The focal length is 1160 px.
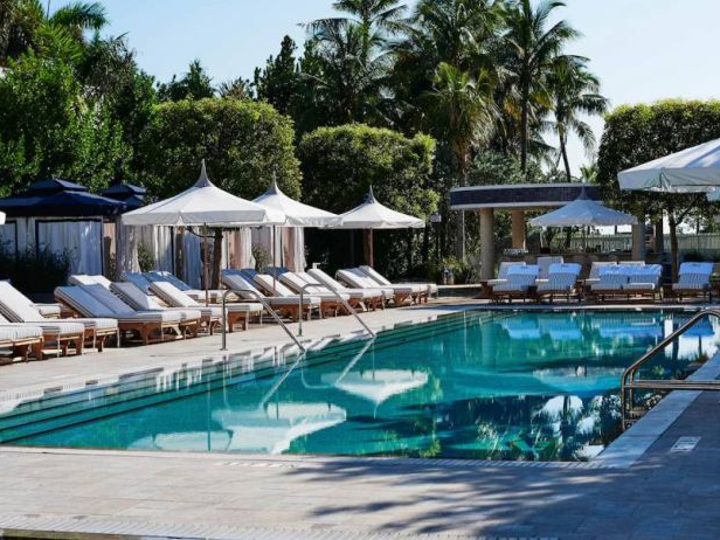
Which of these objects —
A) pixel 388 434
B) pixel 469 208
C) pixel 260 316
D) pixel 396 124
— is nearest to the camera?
pixel 388 434

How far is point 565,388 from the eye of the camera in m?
12.7

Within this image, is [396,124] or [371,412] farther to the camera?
[396,124]

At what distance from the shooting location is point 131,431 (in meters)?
10.3

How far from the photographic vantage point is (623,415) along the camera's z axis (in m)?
9.75

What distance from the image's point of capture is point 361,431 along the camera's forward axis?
33.0 feet

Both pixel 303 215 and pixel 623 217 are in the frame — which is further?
pixel 623 217

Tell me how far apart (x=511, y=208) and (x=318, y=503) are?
30623 mm

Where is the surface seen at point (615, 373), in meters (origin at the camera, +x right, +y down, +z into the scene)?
(3.06, 1.24, 13.90)

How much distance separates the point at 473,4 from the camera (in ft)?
139

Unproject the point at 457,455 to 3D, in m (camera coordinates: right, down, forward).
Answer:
(0.74, 1.40, 8.75)

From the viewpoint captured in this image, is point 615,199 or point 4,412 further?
point 615,199

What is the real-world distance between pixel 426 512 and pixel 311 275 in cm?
1958

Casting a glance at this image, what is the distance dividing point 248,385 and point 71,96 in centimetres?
1977

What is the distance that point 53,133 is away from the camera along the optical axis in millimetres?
30631

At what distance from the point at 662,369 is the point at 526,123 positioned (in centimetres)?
3266

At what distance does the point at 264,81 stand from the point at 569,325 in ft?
93.5

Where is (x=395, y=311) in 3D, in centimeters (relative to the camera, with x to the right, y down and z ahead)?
(78, 91, 2549)

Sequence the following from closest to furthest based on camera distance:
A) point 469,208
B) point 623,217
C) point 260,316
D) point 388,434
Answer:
point 388,434, point 260,316, point 623,217, point 469,208

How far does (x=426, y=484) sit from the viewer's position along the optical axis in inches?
271

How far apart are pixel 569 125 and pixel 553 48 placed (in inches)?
374

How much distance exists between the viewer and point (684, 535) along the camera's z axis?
5.45 meters

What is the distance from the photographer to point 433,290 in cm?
2914
